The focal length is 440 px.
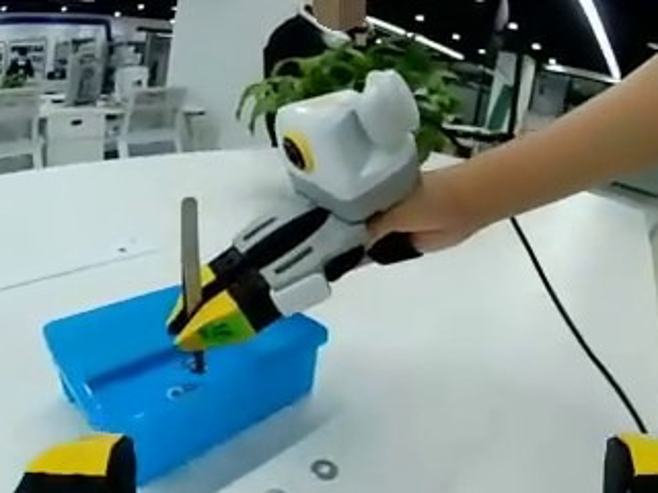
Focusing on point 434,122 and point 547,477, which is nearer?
point 547,477

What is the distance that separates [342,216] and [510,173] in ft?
0.37

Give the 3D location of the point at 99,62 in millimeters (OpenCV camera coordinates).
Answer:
(-1832, -1431, 2858)

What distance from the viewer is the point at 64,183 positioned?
749 millimetres

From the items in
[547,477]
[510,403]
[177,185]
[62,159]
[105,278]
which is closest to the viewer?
[547,477]

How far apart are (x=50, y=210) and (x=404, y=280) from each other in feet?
1.83

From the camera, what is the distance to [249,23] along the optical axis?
298.6 centimetres

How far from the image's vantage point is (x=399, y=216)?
10.37 inches

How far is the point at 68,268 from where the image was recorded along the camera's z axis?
1.414 ft

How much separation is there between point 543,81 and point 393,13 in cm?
219.4

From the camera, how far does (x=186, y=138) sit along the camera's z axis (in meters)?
2.87

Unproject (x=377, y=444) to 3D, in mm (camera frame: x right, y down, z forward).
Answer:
(29, 129, 259)

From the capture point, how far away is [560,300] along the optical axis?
19.91 inches

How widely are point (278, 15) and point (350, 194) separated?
3.46 m

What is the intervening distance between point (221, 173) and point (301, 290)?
0.78 m

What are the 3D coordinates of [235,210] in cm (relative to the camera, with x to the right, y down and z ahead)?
(-15.5, -5.9, 70.8)

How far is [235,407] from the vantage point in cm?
24.5

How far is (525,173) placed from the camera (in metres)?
0.25

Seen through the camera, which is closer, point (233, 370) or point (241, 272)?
point (233, 370)

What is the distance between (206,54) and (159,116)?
2.633 feet

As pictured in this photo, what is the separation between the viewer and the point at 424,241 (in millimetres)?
287

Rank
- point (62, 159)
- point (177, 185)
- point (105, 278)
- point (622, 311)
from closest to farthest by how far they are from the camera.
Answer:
point (105, 278), point (622, 311), point (177, 185), point (62, 159)

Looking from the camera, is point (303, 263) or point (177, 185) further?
point (177, 185)
